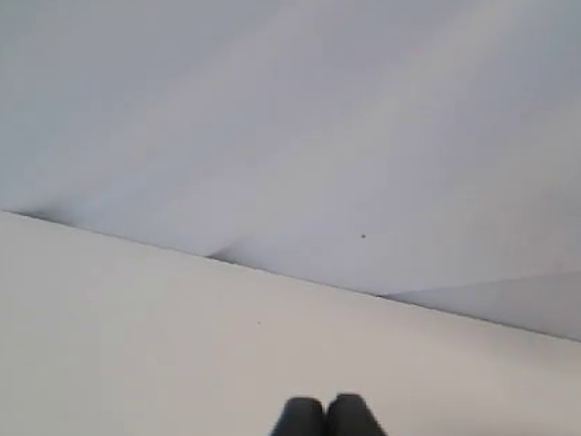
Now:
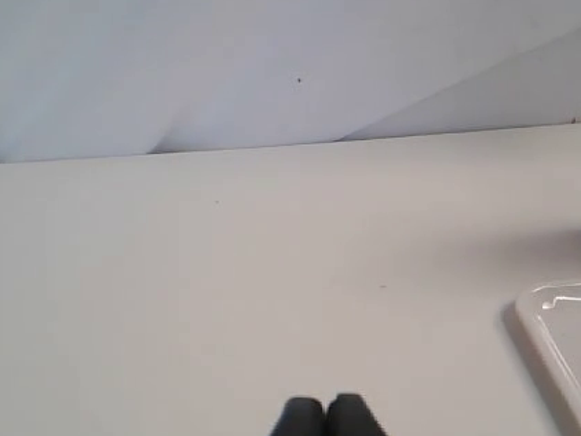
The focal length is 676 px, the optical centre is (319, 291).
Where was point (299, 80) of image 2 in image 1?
[363, 236]
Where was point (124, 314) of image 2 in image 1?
[149, 411]
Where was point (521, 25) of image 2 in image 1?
[574, 248]
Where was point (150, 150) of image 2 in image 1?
[210, 254]
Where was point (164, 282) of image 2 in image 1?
[193, 390]
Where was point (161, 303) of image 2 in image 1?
[186, 410]
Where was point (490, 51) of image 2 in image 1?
[541, 262]
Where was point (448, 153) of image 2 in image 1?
[480, 340]
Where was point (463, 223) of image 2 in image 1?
[483, 415]
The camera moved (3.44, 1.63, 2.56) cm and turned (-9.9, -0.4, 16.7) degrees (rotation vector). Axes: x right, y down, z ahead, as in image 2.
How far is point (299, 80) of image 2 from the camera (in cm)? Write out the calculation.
Same point in image 1: (363, 236)
Lens distortion: small
Without the rotation = (363, 236) rotated by (9.9, 0.4, -16.7) degrees = (334, 106)
Disparity in x = 334 - 299 = 35 px
Pixels from centre = 334 - 319 = 15 px
Depth = (focal length · move right - pixels from centre · move ahead) / disparity = (676 · 3.44 - 15 · 2.56) / 35 = (2325.44 - 38.4) / 35 = 2287.04 / 35 = 65.3 cm
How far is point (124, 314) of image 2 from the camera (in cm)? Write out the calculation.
Same point in image 1: (149, 411)
Lens distortion: small
Without the rotation = (149, 411) rotated by (9.9, 0.4, -16.7) degrees = (181, 336)
Disparity in x = 181 - 124 = 57 px
Pixels from centre = 181 - 319 = -138 px
Depth = (focal length · move right - pixels from centre · move ahead) / disparity = (676 · 3.44 - (-138) · 2.56) / 57 = (2325.44 - (-353.28)) / 57 = 2678.72 / 57 = 47.0 cm
